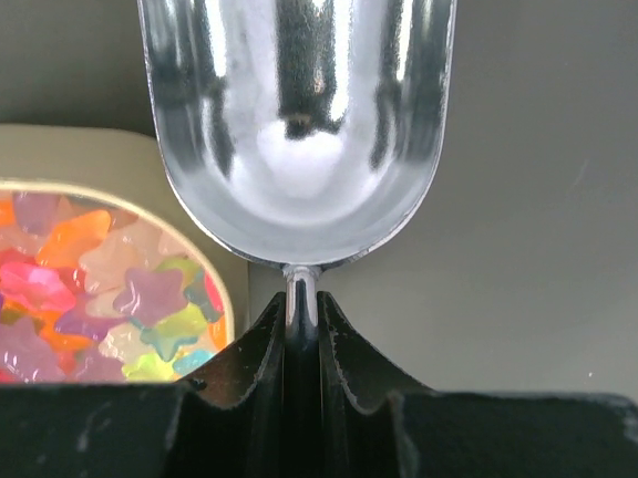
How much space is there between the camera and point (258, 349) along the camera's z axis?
0.308 feet

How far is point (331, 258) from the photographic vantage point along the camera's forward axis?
0.104 m

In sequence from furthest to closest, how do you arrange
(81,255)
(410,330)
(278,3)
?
(410,330) → (81,255) → (278,3)

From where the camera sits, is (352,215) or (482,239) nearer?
(352,215)

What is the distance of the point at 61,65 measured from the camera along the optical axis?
0.381ft

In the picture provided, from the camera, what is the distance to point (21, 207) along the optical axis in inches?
3.99

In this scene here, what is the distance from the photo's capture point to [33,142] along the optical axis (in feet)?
0.326

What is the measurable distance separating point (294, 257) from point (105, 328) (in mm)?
72

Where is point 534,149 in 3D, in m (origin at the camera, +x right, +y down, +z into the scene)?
(0.066, -0.027, 0.132)

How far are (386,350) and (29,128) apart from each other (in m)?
0.145

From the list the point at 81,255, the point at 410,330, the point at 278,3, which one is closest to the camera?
the point at 278,3

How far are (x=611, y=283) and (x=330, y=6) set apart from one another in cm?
14.7

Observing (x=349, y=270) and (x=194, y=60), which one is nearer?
(x=194, y=60)

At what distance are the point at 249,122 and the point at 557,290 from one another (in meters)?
0.134

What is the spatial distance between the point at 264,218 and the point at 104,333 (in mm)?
74

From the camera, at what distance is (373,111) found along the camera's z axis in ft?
0.319

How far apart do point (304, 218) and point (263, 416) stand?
0.161 feet

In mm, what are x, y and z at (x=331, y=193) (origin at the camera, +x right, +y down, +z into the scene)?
(3, -11, 101)

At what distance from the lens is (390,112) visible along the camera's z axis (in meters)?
0.098

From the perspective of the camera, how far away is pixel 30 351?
143 millimetres

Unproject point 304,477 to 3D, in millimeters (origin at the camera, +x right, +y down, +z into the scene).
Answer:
(-3, 48, 87)

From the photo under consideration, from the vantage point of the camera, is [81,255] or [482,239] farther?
[482,239]

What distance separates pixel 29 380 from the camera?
153 millimetres
